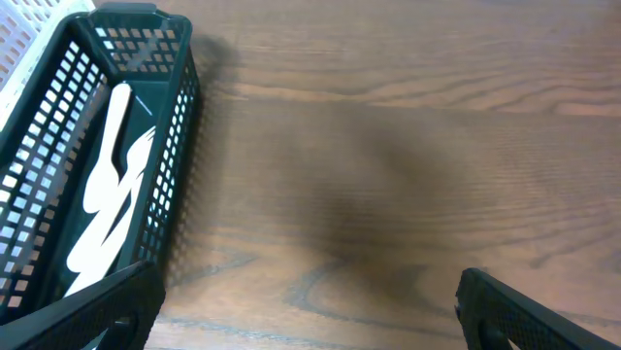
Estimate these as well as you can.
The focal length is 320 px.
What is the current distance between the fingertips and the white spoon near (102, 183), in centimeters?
30.5 centimeters
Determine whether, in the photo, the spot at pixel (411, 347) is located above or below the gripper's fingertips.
below
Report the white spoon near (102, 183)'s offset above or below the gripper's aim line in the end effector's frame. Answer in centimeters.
6.9 centimeters down
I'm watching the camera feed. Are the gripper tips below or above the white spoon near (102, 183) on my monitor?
below
